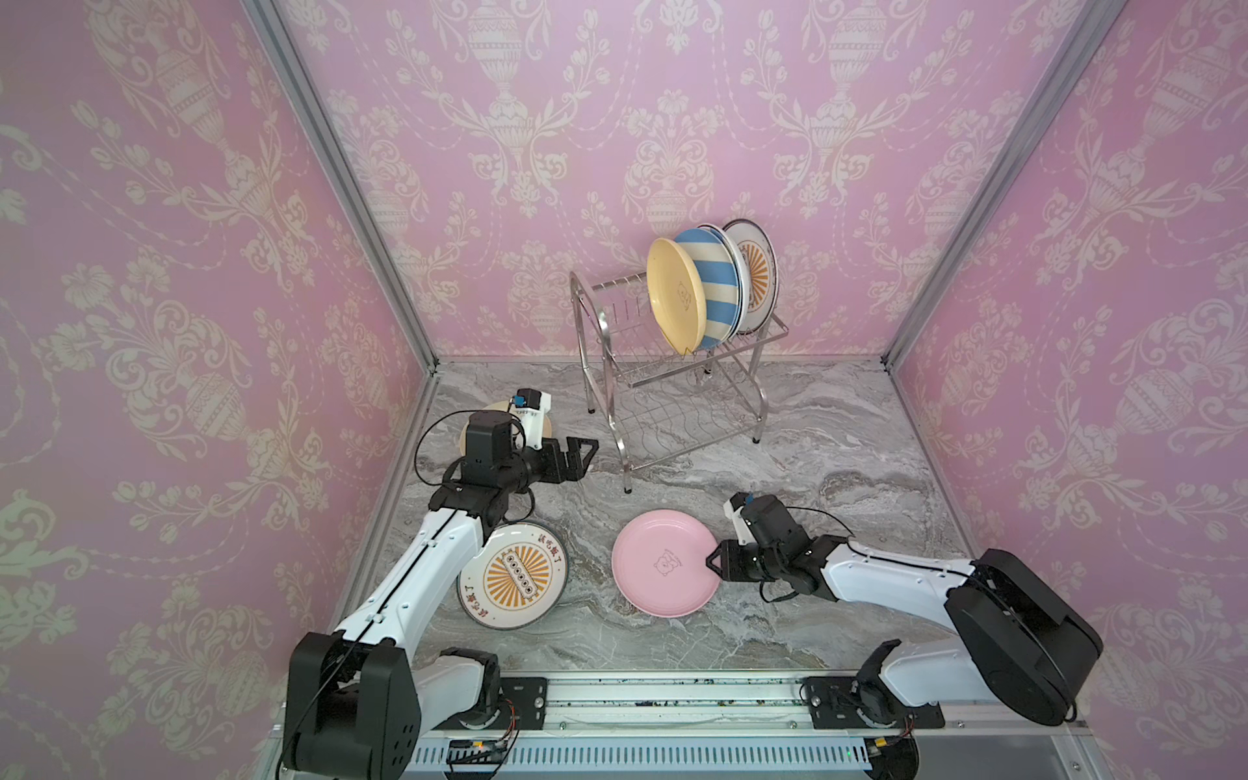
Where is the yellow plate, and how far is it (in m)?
(676, 302), 0.860 m
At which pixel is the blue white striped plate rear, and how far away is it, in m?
(723, 290), 0.790 m
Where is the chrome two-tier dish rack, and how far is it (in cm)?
(659, 404), 107.6 cm
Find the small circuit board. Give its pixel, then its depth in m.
(461, 750), 0.745 m
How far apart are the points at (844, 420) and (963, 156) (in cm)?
55.4
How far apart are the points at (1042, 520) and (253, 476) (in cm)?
125.7
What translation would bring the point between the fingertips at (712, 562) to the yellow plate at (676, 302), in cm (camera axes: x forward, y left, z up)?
-2.9, 6.8, 47.3
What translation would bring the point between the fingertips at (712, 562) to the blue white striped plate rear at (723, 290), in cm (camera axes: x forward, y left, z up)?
-9.9, -0.1, 47.7
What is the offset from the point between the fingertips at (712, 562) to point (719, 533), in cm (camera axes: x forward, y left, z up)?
5.3, -2.1, 3.8
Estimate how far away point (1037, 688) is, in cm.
42.0
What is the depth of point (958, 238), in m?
0.982
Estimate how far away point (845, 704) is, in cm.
74.7
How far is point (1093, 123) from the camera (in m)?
0.731
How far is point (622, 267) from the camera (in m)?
1.059
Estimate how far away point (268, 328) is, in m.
0.740
